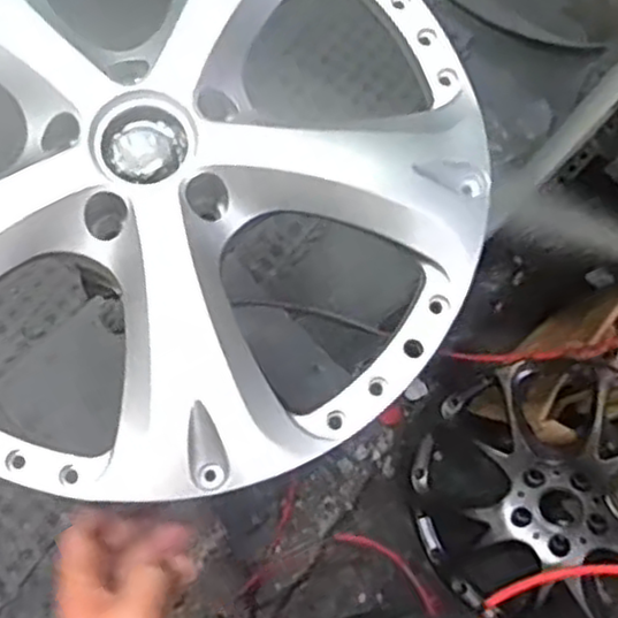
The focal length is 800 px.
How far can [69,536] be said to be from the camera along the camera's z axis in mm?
489

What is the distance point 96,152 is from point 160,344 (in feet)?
0.459

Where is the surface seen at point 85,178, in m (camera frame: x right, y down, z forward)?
(-0.146, -0.085, 0.513)

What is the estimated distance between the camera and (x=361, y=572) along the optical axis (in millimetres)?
1515

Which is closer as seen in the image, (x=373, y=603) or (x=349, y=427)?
(x=349, y=427)

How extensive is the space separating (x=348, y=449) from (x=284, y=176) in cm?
105.7

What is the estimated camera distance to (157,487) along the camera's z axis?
1.551ft

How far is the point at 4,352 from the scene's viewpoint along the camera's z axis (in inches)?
58.13

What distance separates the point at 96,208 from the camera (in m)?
0.533

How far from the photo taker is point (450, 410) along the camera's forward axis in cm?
144.9

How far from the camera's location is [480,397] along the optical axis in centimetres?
142.1

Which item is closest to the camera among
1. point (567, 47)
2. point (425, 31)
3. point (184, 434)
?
point (184, 434)

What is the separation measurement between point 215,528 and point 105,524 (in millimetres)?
968

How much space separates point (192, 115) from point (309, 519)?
1066 millimetres

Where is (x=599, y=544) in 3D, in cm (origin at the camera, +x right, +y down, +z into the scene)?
(45.7, 37.8, 135.6)

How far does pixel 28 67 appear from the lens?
521 millimetres

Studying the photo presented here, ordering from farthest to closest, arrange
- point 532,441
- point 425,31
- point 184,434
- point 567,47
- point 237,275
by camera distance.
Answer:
point 567,47 → point 237,275 → point 532,441 → point 425,31 → point 184,434

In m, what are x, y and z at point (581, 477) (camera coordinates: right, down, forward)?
(0.429, 0.269, 1.351)

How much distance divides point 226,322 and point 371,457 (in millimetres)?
1059

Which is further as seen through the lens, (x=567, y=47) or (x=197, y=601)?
(x=567, y=47)

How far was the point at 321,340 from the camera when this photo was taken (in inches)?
62.07

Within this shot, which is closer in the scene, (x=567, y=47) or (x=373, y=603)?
(x=373, y=603)

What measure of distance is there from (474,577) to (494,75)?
107.9cm
